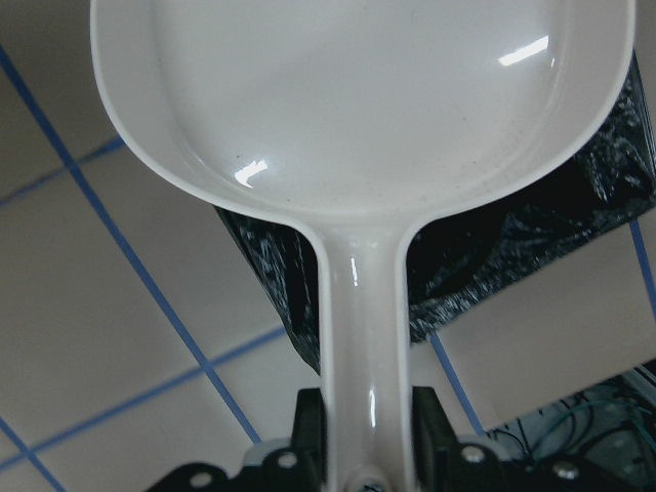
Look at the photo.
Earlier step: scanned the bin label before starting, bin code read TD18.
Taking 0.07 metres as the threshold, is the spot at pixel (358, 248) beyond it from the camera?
Yep.
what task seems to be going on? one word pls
Holding
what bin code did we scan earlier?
The bin code scanned earlier was TD18.
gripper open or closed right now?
It's closed on the white handle.
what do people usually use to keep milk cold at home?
a fridge
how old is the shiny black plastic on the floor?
can't tell from the photo
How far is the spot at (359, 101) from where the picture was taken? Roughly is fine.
0.23 metres.
